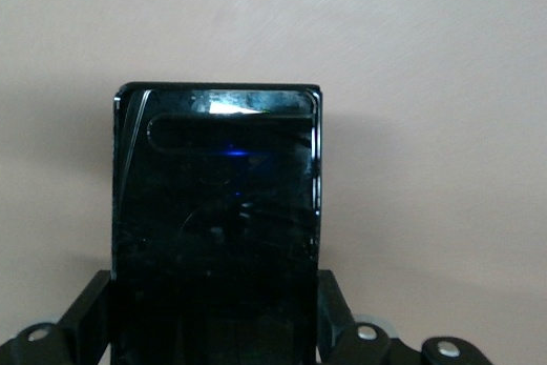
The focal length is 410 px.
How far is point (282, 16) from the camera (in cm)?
17.3
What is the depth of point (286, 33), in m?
0.175
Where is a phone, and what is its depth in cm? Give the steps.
Location: (216, 171)
Edges: (112, 230), (319, 233)
Span in pixels = sqrt((319 - 112)^2 + (233 - 230)^2) = 207 px
True span: about 6.7 cm
Depth = focal length * true span / span in pixels = 410 * 6.7 / 207 = 13.3 cm
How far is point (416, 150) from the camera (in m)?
0.184
